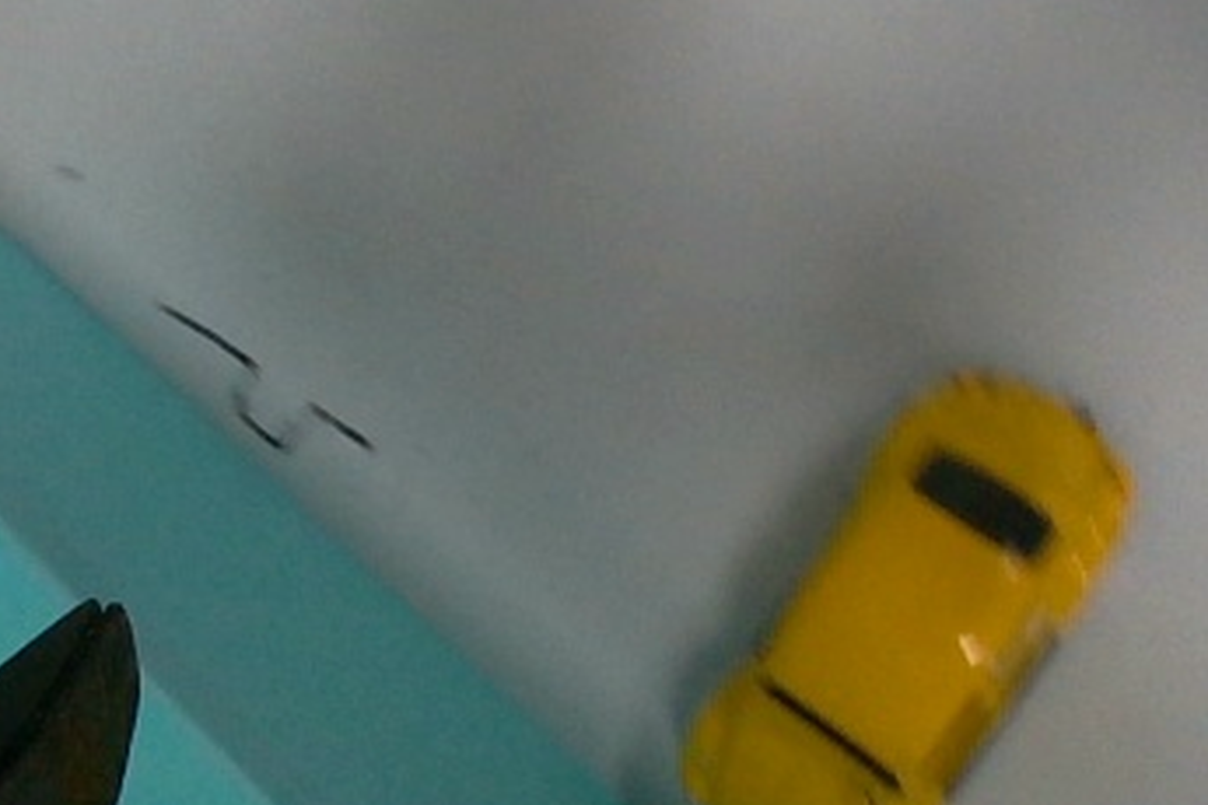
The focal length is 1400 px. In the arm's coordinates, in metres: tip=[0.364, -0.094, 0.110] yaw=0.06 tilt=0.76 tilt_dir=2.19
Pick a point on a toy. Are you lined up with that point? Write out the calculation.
Toy: pixel (919, 631)
Where the gripper would land if it went straight down: (988, 527)
Offset right in the image ~ -0.011 m
Offset up in the image ~ -0.018 m
Image right, in the arm's axes = (cos(yaw), sin(yaw)) = (cos(0.06), sin(0.06)) = (0.998, 0.060)
Image up, in the arm's axes = (-sin(yaw), cos(yaw)) = (-0.060, 0.998)
Move = offset right * image right + offset up * image up = -0.011 * (0.998, 0.060) + (-0.018) * (-0.060, 0.998) = (-0.010, -0.019) m
Target = tip + move = (0.364, -0.094) + (-0.010, -0.019) = (0.354, -0.113) m
Distance to move = sqrt((-0.010)**2 + (-0.019)**2) = 0.021 m
Lined up (within 0.02 m)? 0.021 >= 0.02, so no
